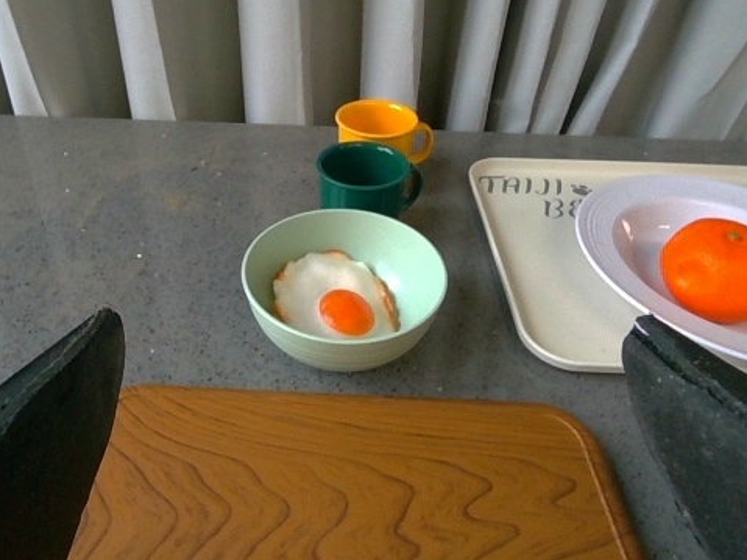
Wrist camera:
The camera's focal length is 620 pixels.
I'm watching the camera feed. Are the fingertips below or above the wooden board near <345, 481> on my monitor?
above
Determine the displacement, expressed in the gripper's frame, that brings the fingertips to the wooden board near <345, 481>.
0.3 in to the right; 8.3 in down; 4.9 in forward
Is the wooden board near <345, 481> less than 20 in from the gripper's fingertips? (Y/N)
Y
